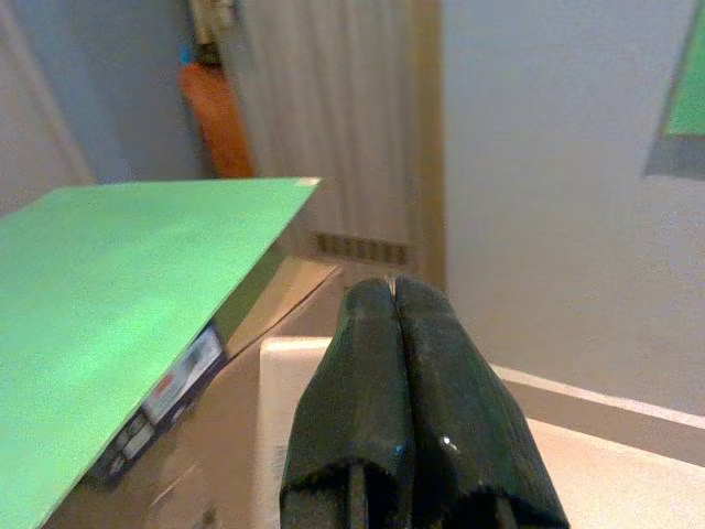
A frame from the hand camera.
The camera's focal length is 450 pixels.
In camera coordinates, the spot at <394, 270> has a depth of 105 centimetres.
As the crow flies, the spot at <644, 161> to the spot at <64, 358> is 67 centimetres.
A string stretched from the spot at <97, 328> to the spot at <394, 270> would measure 74 centimetres.
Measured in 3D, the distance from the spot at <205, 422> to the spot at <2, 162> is 82 centimetres.
